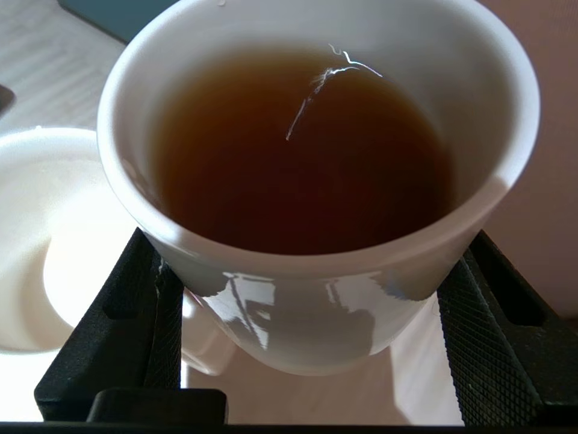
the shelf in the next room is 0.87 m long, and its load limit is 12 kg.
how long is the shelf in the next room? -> the shelf is 0.87 m long.
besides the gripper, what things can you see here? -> there's a white cup of brown liquid, another white cup with a handle, and part of a dark teal object in the corner.
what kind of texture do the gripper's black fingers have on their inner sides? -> they have a fine, grid-like bumpy texture.
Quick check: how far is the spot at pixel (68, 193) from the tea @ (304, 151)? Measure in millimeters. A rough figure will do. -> 129
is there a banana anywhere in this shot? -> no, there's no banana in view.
